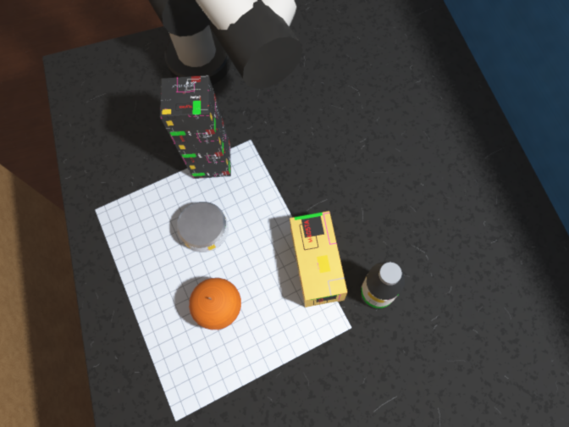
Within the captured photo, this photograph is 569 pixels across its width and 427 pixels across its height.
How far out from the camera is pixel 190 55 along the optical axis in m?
0.91

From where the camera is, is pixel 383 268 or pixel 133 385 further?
pixel 133 385

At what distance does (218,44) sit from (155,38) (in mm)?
152

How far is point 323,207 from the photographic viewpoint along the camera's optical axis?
86.0cm

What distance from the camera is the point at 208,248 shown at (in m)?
0.82

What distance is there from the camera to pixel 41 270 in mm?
1374

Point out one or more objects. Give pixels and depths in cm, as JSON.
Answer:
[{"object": "can", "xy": [202, 226], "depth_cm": 82.1}, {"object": "bottle", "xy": [382, 285], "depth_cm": 68.1}, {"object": "box", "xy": [317, 259], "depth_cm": 75.5}]

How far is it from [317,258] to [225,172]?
9.66 inches

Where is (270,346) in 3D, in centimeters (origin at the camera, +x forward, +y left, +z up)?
(77.9, 2.3, -21.8)

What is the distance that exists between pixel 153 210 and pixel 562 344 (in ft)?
2.40

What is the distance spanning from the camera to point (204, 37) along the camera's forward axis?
88.3 cm

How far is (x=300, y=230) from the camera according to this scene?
77.4cm

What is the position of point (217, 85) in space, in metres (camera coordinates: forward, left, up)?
(0.963, 0.135, 0.258)

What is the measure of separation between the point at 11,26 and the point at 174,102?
6.189 feet

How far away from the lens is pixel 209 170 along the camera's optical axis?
86.2cm

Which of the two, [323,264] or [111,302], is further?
[111,302]

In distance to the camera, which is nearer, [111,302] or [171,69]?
[111,302]

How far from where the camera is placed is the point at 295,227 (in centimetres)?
77.6
